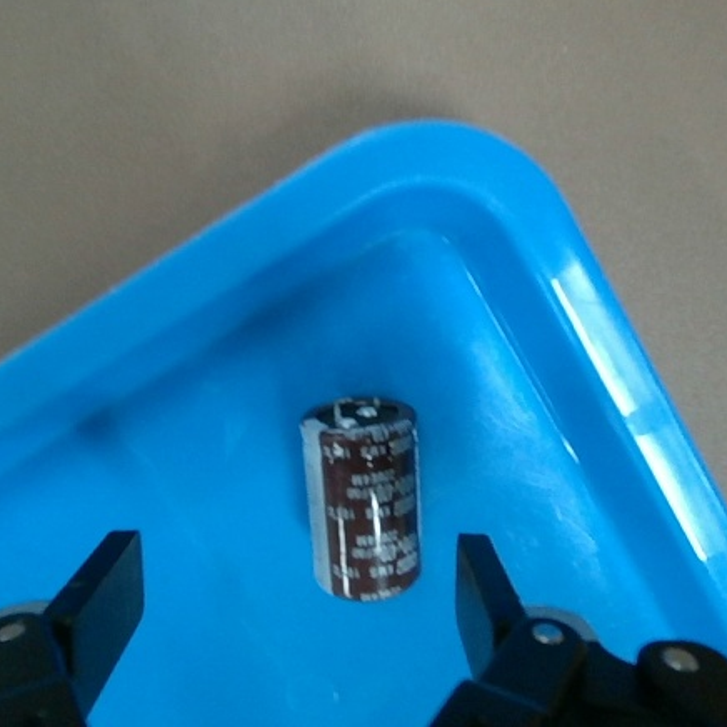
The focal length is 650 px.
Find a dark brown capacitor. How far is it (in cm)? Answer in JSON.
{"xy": [364, 497], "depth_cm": 15.8}
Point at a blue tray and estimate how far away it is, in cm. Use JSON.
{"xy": [584, 309], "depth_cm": 14.4}
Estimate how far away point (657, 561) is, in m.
0.177
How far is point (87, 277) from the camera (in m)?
0.181
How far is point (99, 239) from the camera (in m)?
0.179
